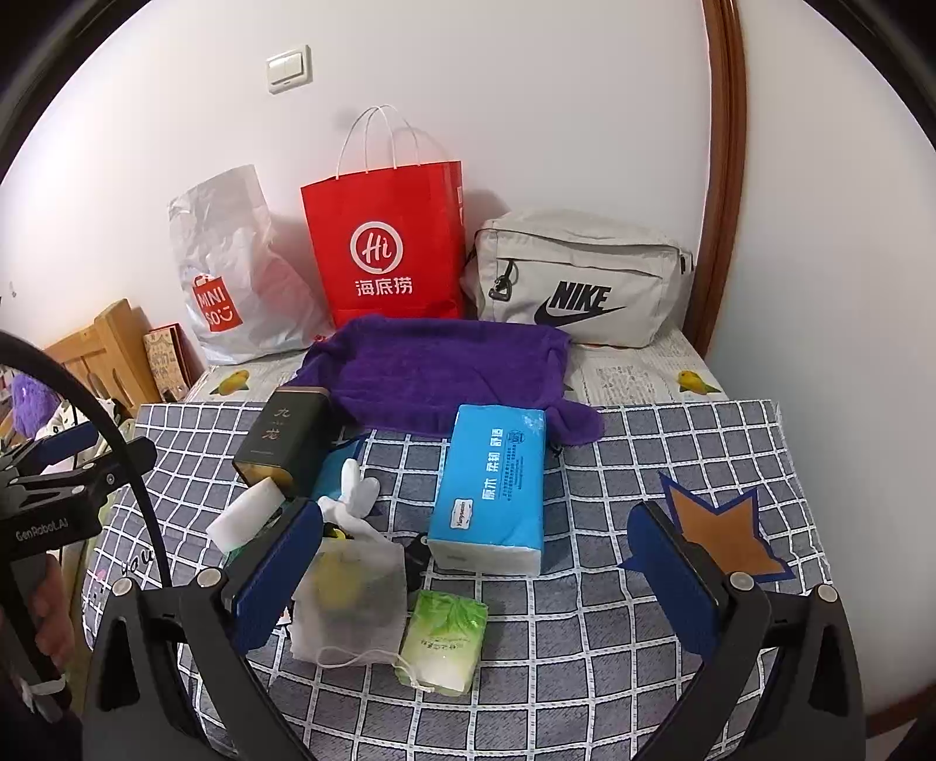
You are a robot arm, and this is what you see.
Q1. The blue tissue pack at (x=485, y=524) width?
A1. roughly 8.5 centimeters

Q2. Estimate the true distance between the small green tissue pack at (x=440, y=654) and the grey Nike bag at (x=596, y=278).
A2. roughly 50.9 centimeters

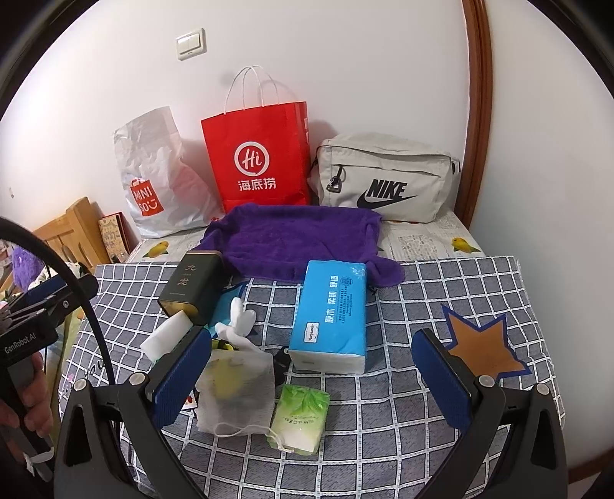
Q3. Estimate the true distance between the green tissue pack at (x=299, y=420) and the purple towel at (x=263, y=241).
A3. roughly 37.0 centimeters

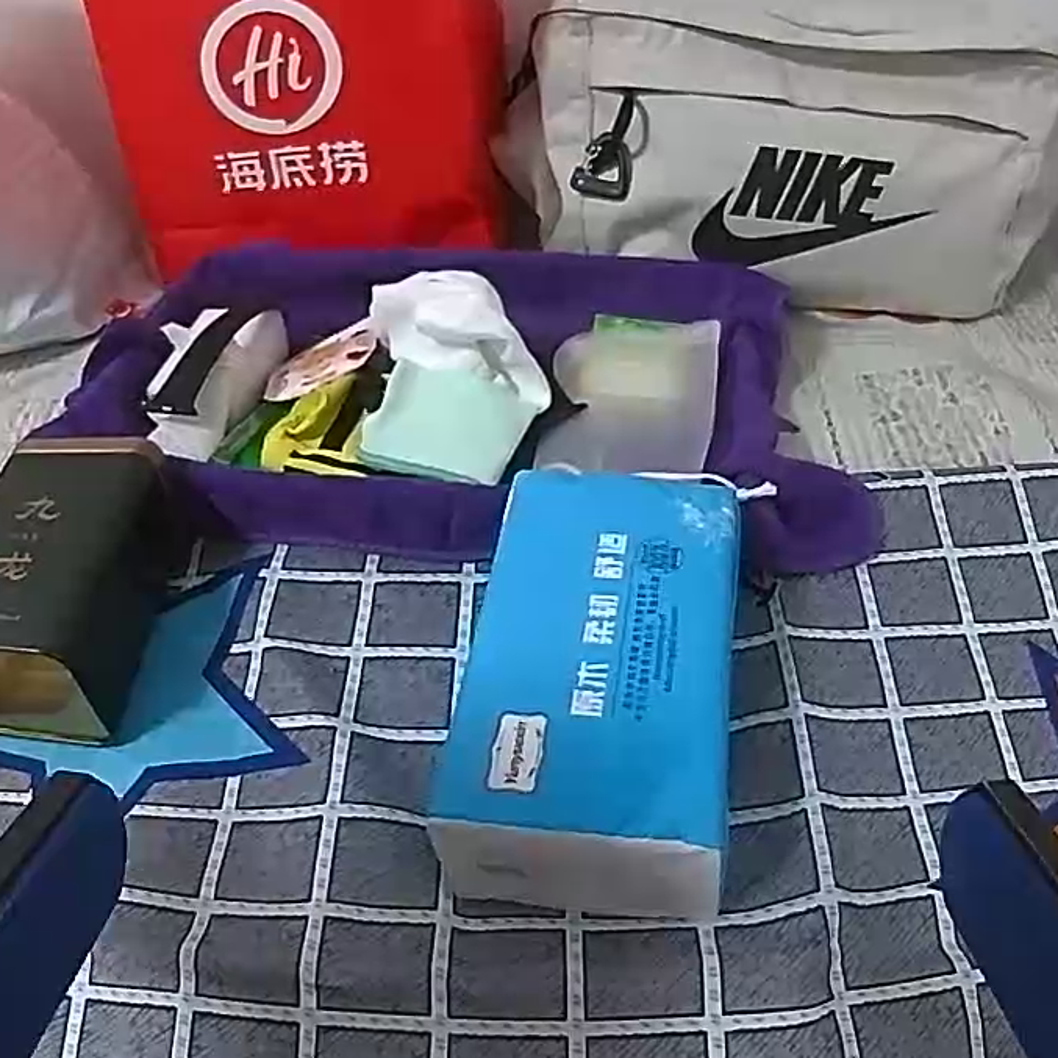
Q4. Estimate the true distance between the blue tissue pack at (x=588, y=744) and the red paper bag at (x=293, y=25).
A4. roughly 41.5 centimeters

